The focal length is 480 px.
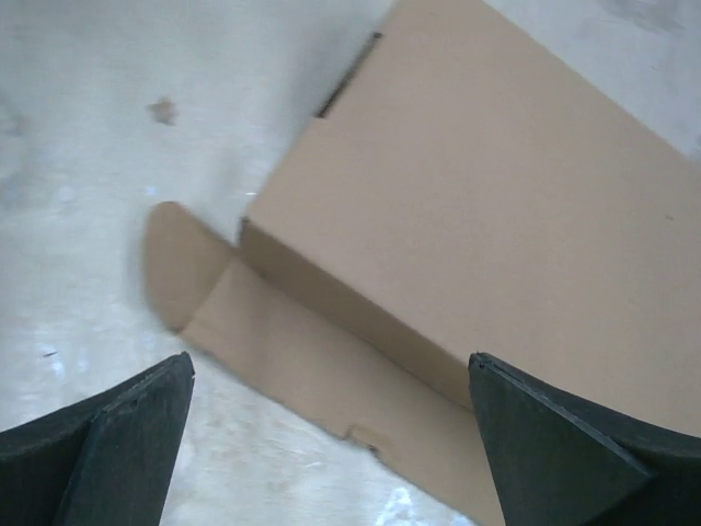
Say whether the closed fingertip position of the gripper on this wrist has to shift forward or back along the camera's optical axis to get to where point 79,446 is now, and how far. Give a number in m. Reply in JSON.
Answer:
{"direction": "back", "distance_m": 0.069}

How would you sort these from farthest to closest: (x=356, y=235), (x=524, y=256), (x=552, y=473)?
(x=524, y=256) > (x=356, y=235) > (x=552, y=473)

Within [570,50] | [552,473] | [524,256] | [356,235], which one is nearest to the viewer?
[552,473]

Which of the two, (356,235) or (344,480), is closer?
(356,235)

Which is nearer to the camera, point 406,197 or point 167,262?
point 406,197

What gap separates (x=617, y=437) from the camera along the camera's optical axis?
7.8cm

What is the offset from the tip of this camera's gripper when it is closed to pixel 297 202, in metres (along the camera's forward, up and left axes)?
(0.065, 0.055, 0.018)

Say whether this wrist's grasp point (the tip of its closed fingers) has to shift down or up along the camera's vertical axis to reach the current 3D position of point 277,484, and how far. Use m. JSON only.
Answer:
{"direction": "down", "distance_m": 0.089}

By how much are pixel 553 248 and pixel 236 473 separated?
0.201 metres

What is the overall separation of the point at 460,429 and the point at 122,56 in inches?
11.48

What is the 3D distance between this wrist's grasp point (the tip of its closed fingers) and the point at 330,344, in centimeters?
12.3

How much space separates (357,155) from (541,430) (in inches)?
6.26

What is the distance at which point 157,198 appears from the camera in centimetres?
25.8

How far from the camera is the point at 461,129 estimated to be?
244 millimetres

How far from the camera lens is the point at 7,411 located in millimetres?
221

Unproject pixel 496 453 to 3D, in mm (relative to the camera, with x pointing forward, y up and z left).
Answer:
(121, -49, -37)

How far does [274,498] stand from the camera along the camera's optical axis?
246 mm

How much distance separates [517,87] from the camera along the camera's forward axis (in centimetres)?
25.9

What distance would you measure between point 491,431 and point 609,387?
14.9cm

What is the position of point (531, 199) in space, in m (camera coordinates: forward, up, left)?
(0.248, 0.032, -0.093)

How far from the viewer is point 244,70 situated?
0.938ft

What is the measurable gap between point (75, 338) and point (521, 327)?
0.223 meters

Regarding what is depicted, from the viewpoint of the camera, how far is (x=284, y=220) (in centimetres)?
20.9

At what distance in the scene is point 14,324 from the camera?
0.228m

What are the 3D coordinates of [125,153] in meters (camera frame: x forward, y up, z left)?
(0.258, 0.060, 0.124)

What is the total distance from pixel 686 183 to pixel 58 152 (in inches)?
13.89

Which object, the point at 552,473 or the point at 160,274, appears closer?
the point at 552,473
